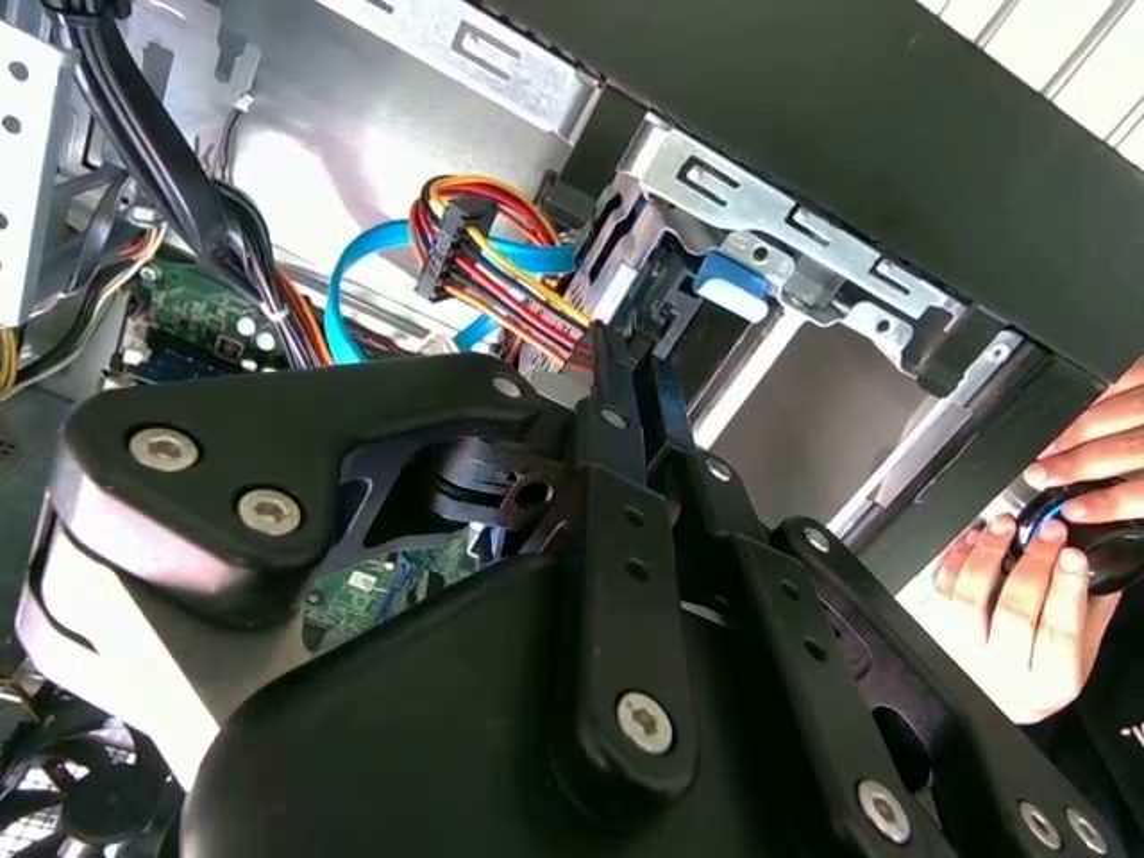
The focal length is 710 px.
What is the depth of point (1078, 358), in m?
0.153
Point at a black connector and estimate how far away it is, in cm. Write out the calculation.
Position in the image: (467, 213)
Edge pixels: (428, 299), (478, 198)
Size in pixels = √((478 − 428)² + (299 − 198)²) = 113 px
Real size ≈ 2.5 cm
Distance from the camera = focal length × real size ÷ size in pixels = 710 × 2.5 ÷ 113 = 15.7 cm
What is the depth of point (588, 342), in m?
0.151
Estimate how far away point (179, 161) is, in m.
0.173
